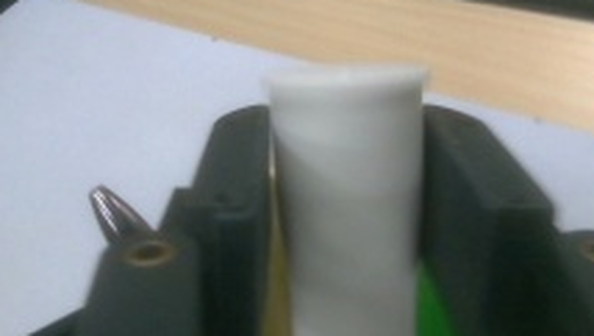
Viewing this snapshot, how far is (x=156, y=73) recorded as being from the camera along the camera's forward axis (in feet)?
1.20

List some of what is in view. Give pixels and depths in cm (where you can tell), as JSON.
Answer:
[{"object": "white tube", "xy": [351, 240], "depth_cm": 8.7}, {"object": "dark pen", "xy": [115, 212]}]

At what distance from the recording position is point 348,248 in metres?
0.09

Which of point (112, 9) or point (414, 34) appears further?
point (112, 9)

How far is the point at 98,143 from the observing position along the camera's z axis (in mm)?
339

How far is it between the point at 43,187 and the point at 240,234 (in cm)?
28.5

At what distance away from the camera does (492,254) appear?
0.07 meters

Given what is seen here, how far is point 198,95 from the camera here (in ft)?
1.13

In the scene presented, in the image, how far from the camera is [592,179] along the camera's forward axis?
255 millimetres

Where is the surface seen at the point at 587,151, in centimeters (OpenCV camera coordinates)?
(12.6, -0.8, 26.3)

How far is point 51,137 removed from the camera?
0.35 metres

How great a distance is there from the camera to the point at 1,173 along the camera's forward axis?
13.42 inches

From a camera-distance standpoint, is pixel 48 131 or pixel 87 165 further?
pixel 48 131

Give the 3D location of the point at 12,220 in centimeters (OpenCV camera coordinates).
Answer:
(-14.9, 2.7, 31.6)

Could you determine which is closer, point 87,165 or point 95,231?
point 95,231

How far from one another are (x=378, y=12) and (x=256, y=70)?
9.6 centimetres

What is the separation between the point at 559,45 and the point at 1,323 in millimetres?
317

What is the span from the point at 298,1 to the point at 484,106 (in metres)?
0.17
